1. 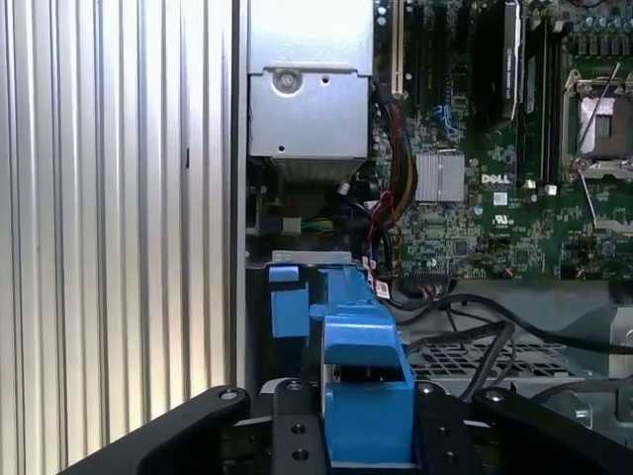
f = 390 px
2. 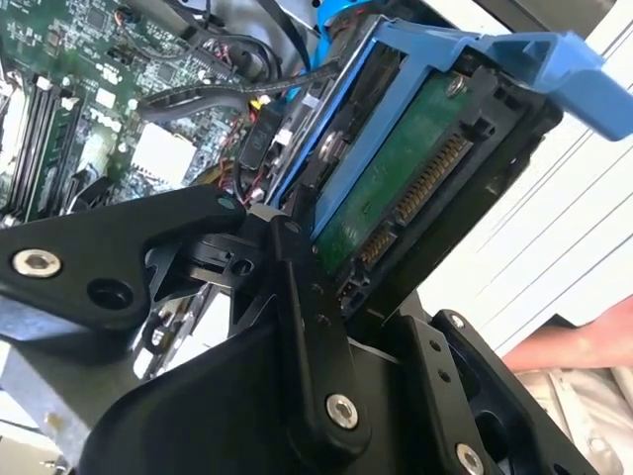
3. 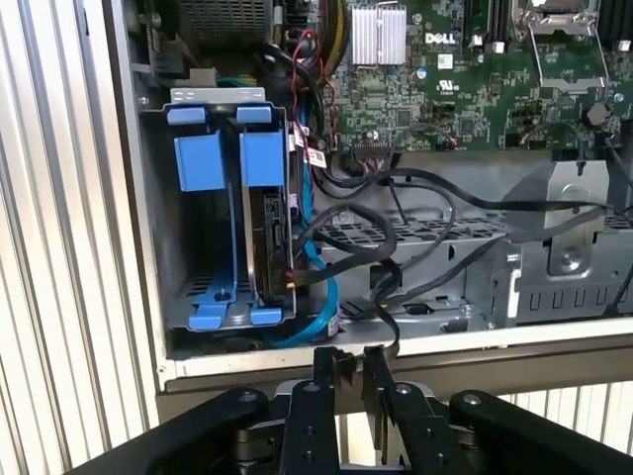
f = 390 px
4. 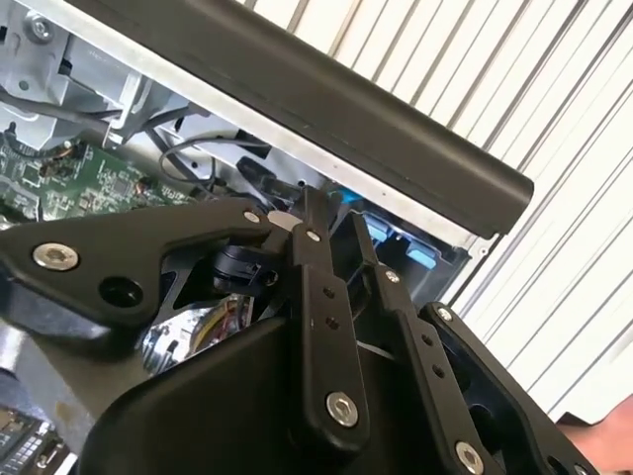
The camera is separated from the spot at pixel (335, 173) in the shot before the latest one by 348mm.
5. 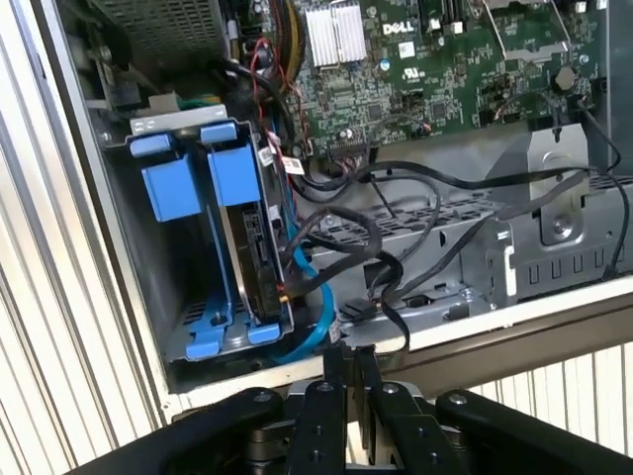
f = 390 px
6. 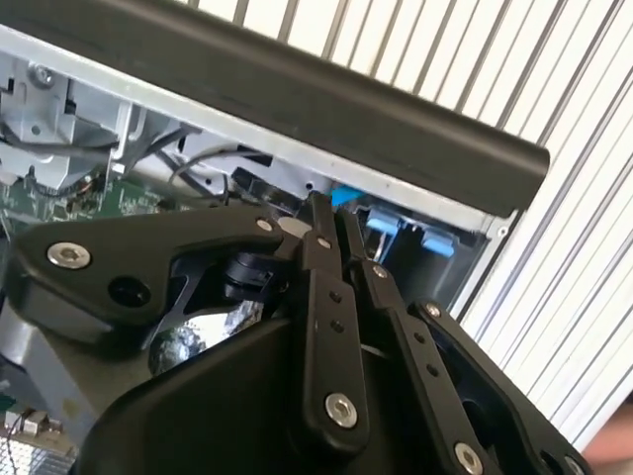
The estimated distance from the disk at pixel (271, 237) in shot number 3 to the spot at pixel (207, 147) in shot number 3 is 56mm.
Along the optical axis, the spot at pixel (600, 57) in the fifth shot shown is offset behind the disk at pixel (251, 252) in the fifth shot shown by 157mm.
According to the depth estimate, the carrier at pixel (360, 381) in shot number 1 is 104mm from the camera.
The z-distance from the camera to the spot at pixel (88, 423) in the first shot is 362mm.
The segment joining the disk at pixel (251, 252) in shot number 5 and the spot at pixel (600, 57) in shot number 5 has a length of 382mm.
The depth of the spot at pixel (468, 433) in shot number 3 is 104mm.
